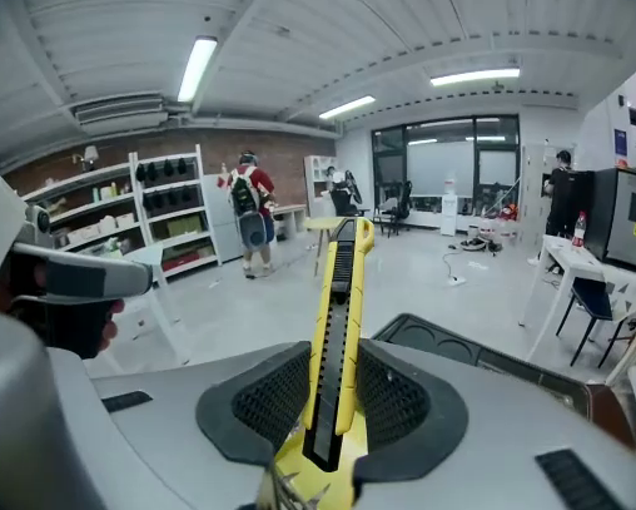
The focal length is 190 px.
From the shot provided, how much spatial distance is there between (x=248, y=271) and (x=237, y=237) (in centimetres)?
98.3

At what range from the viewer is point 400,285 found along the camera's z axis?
1.968m

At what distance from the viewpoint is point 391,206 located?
373.0 centimetres

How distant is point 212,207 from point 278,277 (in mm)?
1691

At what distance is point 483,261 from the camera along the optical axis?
214.1 cm

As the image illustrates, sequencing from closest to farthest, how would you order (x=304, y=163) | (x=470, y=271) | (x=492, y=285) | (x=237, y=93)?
(x=492, y=285)
(x=470, y=271)
(x=237, y=93)
(x=304, y=163)

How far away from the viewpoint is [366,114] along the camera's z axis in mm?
4000

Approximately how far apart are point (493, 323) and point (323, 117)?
410.5 cm

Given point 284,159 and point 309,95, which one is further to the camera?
point 284,159

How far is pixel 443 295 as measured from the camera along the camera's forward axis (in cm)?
165.1

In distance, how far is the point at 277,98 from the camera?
115.11 inches

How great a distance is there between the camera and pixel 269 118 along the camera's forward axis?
12.004 ft

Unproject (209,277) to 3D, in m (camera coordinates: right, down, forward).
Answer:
(-1.674, 0.352, 2.714)

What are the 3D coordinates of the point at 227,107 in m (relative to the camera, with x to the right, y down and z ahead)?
(-1.751, -2.753, 2.824)

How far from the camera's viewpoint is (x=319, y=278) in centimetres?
234.4

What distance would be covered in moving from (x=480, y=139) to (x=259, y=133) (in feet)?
15.382

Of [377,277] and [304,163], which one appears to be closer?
[377,277]

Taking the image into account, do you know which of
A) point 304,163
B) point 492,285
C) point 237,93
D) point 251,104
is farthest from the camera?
point 304,163

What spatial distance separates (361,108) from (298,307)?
4479 mm

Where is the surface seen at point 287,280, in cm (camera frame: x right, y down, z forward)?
(-39.6, 32.3, 240.9)

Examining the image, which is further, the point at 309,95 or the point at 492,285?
the point at 309,95

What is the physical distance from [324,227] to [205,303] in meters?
1.632

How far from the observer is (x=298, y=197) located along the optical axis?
4.744m
